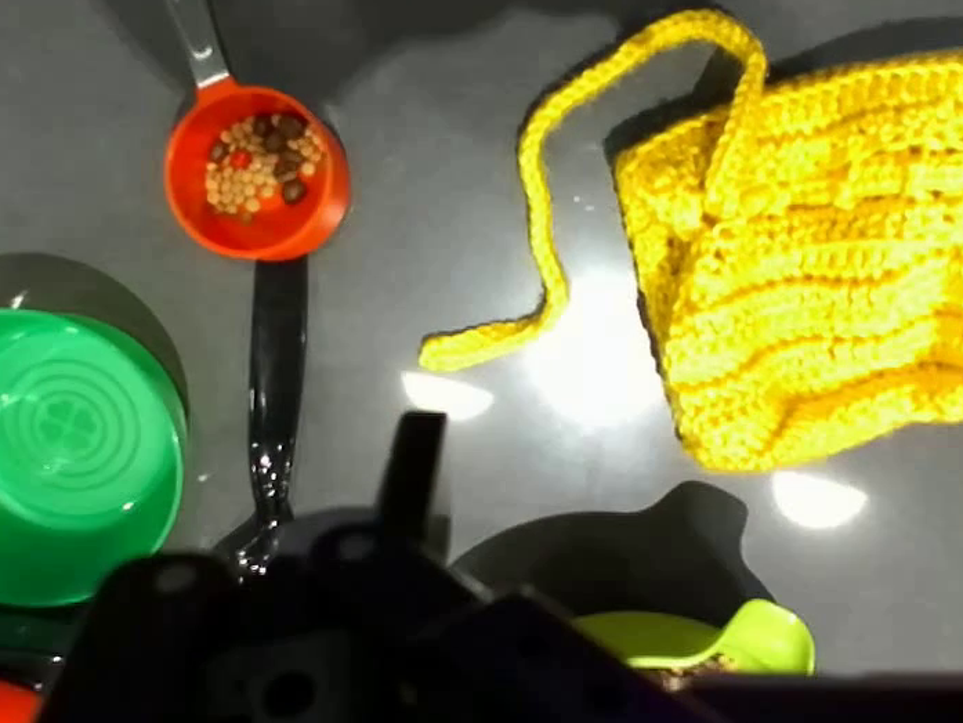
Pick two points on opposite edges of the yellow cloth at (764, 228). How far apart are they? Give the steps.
Real size ≈ 15.1 cm
Edge pixels: (732, 473), (784, 78)
Apparent size = √((784 - 732)² + (473 - 78)²) = 398 px
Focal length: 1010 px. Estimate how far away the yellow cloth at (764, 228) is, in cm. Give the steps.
Depth = focal length · real size / apparent size = 1010 · 15.1 / 398 = 38.3 cm
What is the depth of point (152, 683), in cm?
9.2
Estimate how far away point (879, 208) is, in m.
0.370
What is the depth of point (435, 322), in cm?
42.6
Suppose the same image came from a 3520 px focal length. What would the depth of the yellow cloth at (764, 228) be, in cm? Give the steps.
Depth = focal length · real size / apparent size = 3520 · 15.1 / 398 = 133.5 cm
